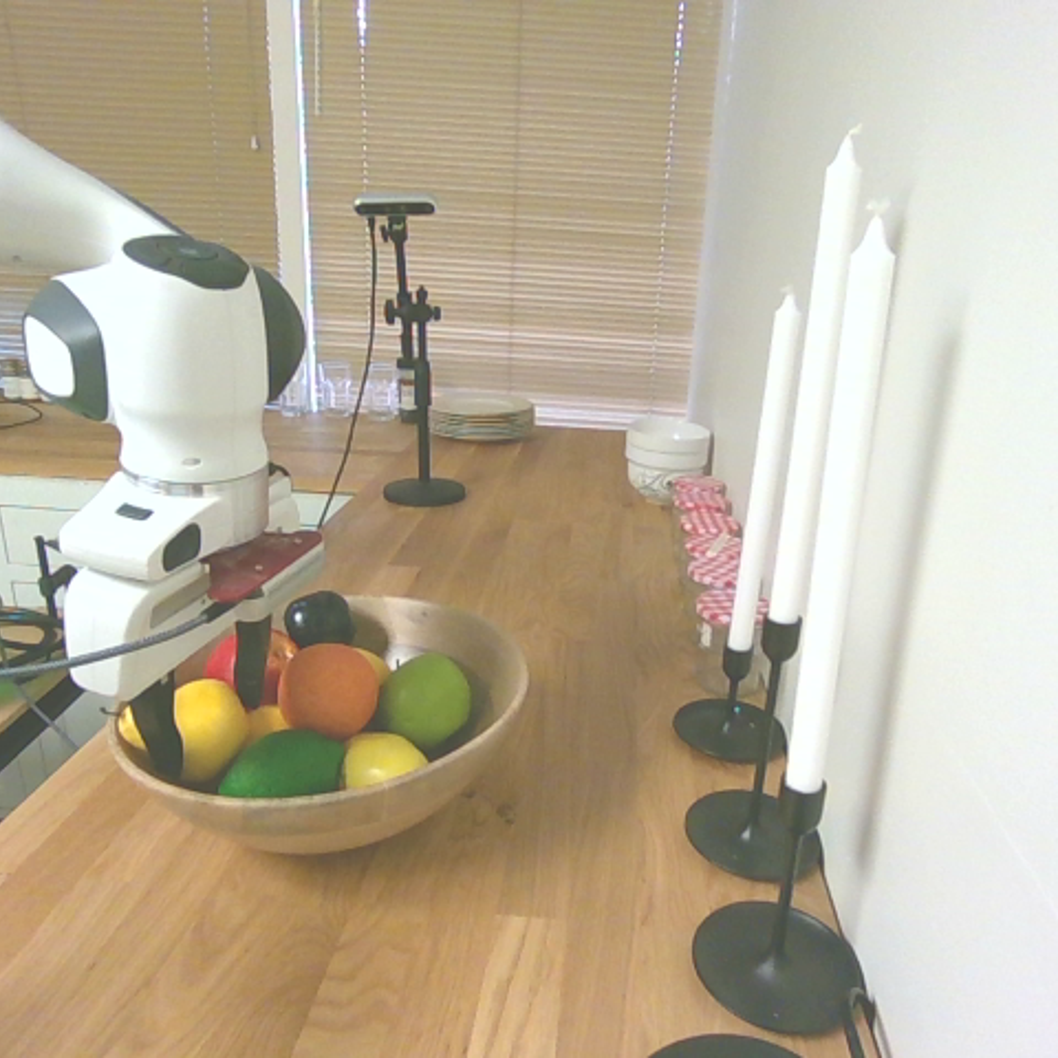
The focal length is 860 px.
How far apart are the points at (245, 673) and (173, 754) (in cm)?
8.9
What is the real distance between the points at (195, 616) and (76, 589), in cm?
8.0
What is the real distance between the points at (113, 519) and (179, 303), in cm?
13.2
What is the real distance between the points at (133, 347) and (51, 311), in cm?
7.7
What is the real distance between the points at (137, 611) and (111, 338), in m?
0.16
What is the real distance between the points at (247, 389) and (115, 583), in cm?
13.5
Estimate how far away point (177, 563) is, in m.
0.51
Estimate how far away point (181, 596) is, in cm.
54.5
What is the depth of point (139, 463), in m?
0.51
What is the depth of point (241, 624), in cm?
64.3
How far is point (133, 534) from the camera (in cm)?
49.1
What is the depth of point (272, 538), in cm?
62.9
